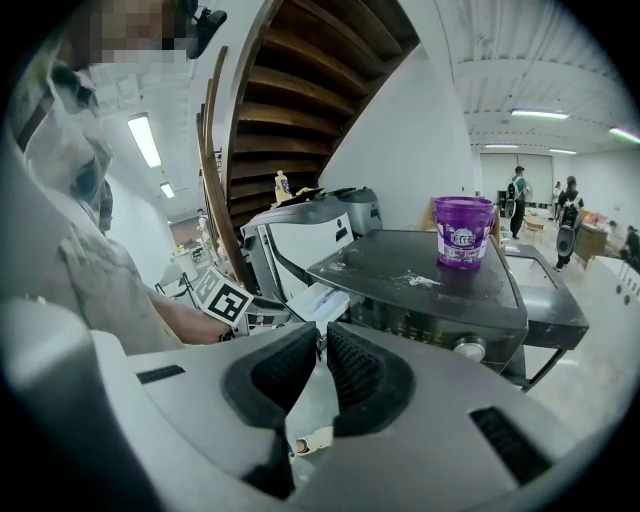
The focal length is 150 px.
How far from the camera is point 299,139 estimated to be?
1473mm

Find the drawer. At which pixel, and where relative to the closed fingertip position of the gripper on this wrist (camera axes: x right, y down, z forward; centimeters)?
(320, 298), offset (0.3, 9.5, 35.6)

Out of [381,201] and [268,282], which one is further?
[381,201]

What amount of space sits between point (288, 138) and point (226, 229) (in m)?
1.203

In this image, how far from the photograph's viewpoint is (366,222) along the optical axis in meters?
1.408

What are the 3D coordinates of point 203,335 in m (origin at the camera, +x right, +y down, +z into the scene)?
(-0.215, 0.153, 0.212)

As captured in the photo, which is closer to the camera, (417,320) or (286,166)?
(417,320)

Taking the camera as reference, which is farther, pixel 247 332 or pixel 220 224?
pixel 220 224

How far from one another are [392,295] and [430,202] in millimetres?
1159

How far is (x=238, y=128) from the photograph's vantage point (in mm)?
942

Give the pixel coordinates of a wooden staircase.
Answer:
(291,90)

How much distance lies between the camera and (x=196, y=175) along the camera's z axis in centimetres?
282.4

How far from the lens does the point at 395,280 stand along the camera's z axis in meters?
0.374

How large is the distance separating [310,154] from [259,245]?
1.448 meters

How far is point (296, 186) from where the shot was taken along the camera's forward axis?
2.047 metres

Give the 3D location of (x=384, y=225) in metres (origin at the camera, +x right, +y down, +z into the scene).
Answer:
(0.751, -0.311, 1.717)

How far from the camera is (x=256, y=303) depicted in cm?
30.7

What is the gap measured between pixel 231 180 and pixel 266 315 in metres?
1.561

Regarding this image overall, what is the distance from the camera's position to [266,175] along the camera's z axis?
1.619 m
